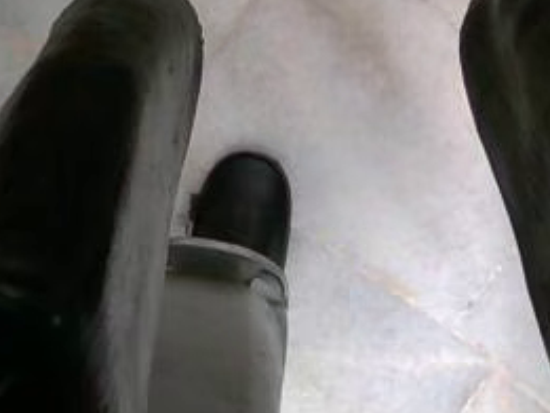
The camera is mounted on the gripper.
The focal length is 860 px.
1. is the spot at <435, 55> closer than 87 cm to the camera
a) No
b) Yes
b
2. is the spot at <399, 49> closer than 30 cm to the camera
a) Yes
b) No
b
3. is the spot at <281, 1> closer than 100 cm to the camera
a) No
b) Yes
b
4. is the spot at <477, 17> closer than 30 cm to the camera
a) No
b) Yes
b
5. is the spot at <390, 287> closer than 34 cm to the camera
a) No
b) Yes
a
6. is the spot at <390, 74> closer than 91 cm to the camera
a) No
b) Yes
b
